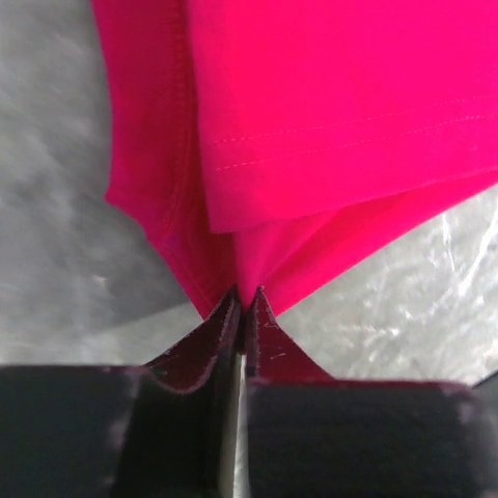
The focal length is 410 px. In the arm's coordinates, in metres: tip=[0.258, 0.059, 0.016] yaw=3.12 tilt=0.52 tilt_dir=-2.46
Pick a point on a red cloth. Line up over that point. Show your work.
Red cloth: at (289, 134)
Spot straight below the gripper: (237, 282)
Gap right in the picture ~ 0.012 m
Gap up in the picture ~ 0.060 m
Picture right, in the arm's axes = (cos(yaw), sin(yaw)) = (cos(3.12), sin(3.12)) = (-1.000, 0.022)
Picture up, in the arm's axes = (-sin(yaw), cos(yaw)) = (-0.022, -1.000)
Move = gap right * picture right + gap up * picture up = 0.012 * (-1.000, 0.022) + 0.060 * (-0.022, -1.000) = (-0.013, -0.060) m
Target = tip + move = (0.258, 0.059) + (-0.013, -0.060) = (0.245, -0.001) m
Length of the move = sqrt((-0.013)**2 + (-0.060)**2) = 0.061 m
Lined up before moving (within 0.02 m)? 0.061 >= 0.02, so no
